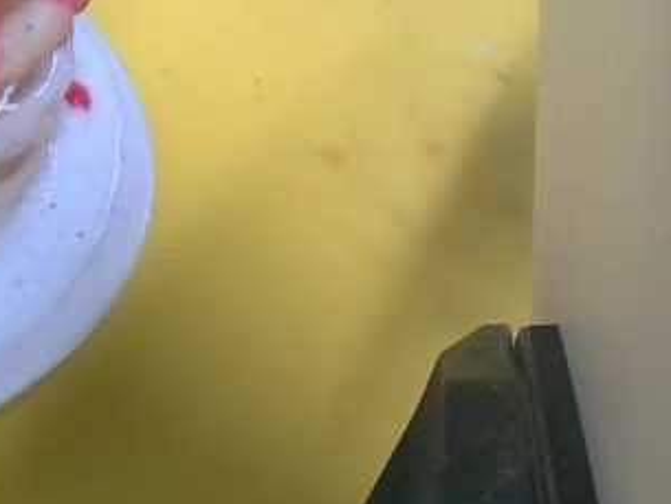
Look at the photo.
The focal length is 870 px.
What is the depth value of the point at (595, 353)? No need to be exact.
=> 6 centimetres
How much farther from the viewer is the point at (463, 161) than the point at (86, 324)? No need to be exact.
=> 9 centimetres
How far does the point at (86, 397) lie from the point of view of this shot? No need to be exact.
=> 14 centimetres
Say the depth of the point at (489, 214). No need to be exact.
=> 21 centimetres
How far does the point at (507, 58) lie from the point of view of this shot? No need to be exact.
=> 26 centimetres
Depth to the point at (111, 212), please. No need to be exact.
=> 15 centimetres
